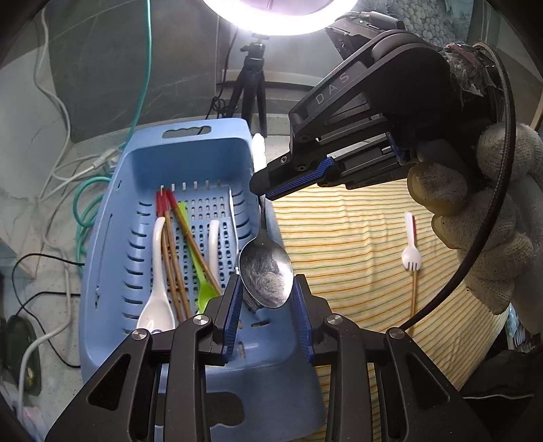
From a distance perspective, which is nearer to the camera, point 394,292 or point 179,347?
point 179,347

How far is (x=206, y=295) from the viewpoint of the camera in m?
0.20

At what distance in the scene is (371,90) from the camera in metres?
0.07

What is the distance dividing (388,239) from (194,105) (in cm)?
41.6

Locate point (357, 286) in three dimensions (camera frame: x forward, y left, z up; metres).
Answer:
(0.210, -0.098, -0.066)

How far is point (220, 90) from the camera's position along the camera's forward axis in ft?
1.16

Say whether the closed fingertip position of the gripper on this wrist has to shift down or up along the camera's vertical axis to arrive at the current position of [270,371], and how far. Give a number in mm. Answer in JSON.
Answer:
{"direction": "down", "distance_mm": 62}

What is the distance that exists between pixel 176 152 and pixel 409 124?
0.27 meters

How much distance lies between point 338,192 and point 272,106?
0.799ft

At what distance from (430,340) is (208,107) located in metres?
0.53

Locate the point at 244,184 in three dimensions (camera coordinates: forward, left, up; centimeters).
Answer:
(28.1, 3.3, 5.6)

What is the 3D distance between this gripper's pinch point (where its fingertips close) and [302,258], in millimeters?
99

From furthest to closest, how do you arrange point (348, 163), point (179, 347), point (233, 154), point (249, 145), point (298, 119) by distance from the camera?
1. point (233, 154)
2. point (249, 145)
3. point (348, 163)
4. point (298, 119)
5. point (179, 347)

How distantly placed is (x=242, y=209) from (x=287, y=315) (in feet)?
0.55

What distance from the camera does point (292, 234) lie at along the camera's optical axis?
239mm

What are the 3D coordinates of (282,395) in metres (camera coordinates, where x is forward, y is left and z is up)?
(0.106, -0.009, -0.112)

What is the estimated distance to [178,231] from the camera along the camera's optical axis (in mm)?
254

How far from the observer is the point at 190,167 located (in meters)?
0.28

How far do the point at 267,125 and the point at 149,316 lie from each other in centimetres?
40.8

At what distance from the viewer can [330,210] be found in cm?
27.1

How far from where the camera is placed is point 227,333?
0.08 meters

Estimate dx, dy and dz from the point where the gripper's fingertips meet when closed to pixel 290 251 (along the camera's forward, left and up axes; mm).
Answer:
(95, -24, 7)

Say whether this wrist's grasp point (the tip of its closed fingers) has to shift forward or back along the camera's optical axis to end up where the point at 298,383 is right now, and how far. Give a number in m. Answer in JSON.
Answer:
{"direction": "back", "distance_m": 0.019}

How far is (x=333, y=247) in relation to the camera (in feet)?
0.78

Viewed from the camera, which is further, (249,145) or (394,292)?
(249,145)

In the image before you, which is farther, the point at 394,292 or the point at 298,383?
the point at 394,292

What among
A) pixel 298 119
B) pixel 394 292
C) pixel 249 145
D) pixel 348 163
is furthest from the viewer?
pixel 249 145
